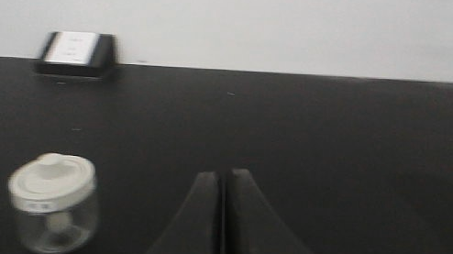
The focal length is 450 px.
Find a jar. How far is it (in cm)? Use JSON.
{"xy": [54, 203], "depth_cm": 44.2}
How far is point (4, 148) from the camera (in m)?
0.683
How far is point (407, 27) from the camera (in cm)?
88.1
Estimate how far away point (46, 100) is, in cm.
83.5
